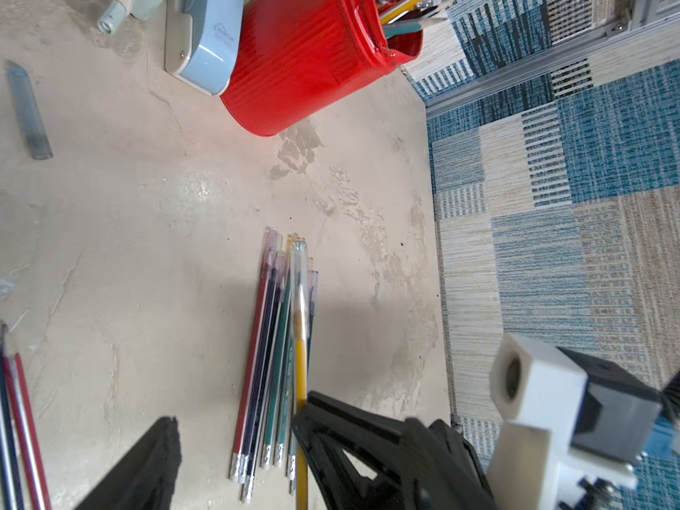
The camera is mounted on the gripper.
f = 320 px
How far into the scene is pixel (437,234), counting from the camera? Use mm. 813
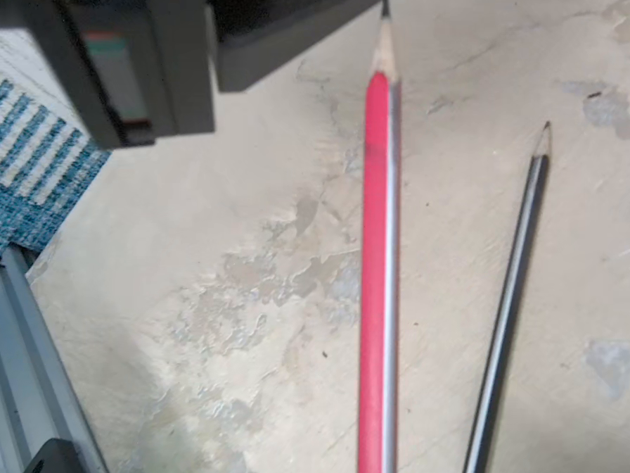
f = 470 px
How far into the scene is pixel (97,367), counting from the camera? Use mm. 297
